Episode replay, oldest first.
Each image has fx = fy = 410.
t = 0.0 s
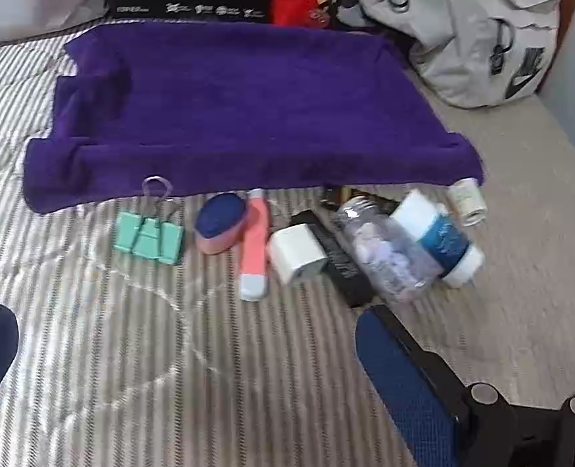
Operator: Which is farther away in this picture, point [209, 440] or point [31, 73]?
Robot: Point [31, 73]
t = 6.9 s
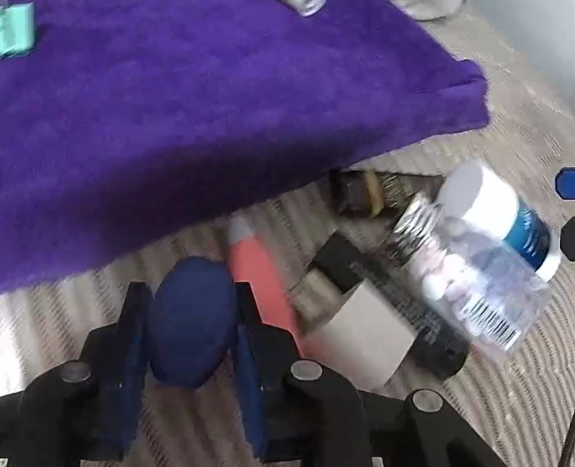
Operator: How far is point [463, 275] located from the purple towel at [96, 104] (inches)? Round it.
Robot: Around 7 inches
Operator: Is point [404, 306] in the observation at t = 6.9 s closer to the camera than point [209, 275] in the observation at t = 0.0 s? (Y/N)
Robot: Y
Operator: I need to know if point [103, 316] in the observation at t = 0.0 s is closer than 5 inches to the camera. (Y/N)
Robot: N
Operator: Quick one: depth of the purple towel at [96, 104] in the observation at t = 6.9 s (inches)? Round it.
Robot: Around 6 inches
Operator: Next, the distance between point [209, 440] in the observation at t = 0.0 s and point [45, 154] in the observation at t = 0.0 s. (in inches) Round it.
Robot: Around 8 inches
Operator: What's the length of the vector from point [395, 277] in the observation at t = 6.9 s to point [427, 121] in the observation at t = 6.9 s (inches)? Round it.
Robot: Around 4 inches
